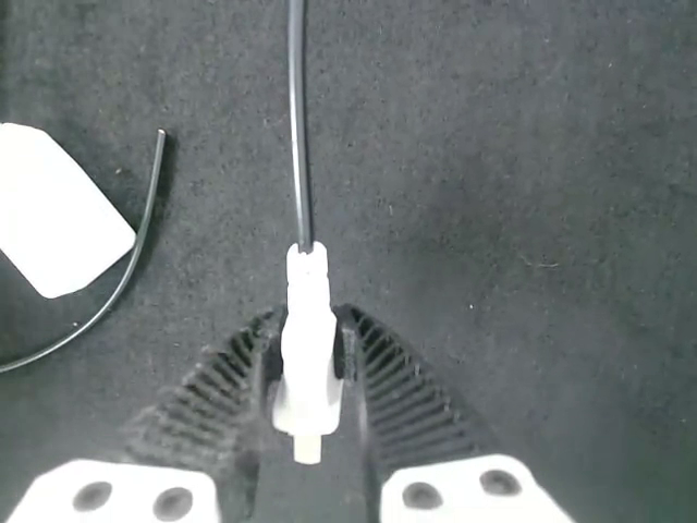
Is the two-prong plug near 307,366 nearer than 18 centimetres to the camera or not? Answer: yes
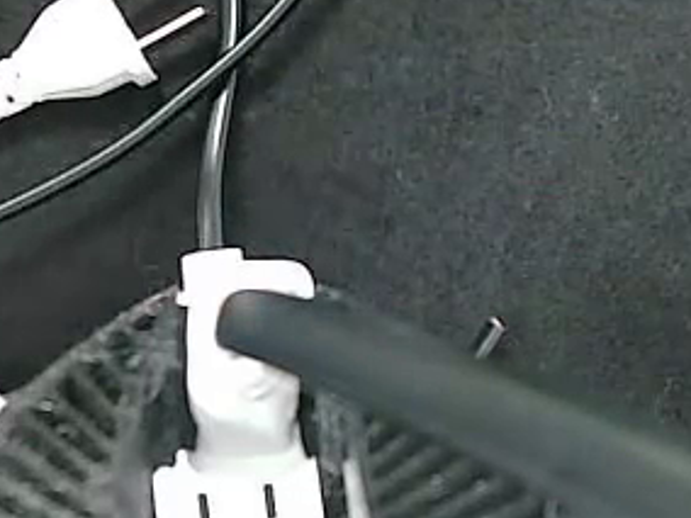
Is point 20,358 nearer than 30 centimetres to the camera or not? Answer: yes
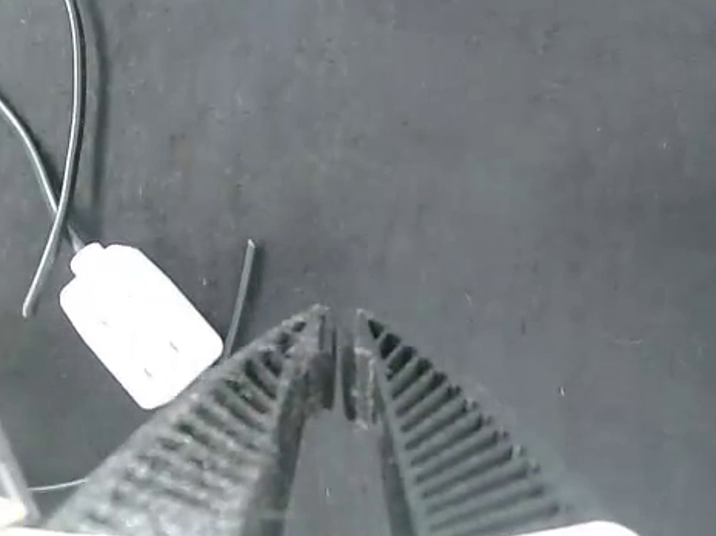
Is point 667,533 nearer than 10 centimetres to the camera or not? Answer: no
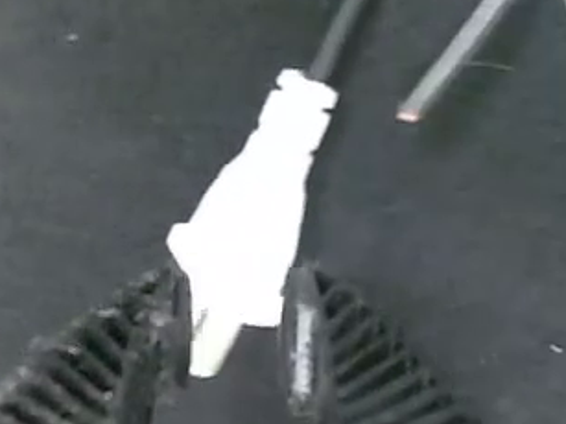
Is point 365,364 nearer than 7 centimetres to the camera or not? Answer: no
